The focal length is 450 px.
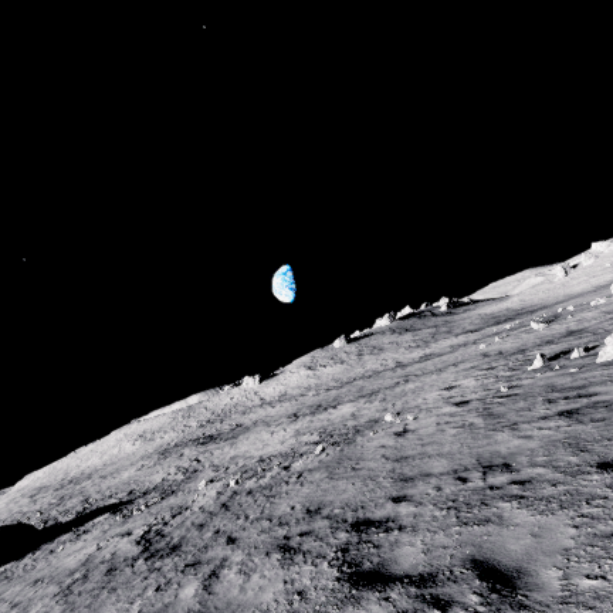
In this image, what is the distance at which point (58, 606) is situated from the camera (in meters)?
10.0

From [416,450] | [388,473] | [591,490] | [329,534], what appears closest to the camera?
[591,490]

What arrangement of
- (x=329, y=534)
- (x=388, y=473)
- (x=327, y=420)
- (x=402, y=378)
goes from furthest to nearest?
(x=402, y=378)
(x=327, y=420)
(x=388, y=473)
(x=329, y=534)

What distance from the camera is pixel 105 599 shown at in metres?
9.24

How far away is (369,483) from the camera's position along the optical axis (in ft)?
35.3

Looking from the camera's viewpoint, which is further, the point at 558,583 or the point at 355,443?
the point at 355,443

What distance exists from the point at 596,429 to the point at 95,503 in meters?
33.4

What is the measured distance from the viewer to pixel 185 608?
7.21 metres

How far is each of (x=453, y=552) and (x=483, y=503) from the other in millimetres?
1543

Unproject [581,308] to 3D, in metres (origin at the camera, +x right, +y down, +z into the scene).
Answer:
(21.33, 0.42, 36.78)

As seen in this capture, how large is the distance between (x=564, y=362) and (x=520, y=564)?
563 inches

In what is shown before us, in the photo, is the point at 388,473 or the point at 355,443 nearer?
the point at 388,473

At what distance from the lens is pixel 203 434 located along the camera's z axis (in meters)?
60.8

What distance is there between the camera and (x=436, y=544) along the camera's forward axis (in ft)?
20.7

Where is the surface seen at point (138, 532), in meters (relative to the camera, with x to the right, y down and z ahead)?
(-6.09, 8.25, 15.66)

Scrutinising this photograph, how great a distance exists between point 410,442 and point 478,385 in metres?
7.56

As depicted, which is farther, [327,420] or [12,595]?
[327,420]

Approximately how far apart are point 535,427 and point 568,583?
635 centimetres

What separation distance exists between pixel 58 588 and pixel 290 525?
748 centimetres

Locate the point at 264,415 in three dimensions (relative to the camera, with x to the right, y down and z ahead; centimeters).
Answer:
(-538, 1394, 5603)

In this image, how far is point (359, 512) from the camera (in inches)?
349

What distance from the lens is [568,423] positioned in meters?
9.72

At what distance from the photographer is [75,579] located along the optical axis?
12072 millimetres
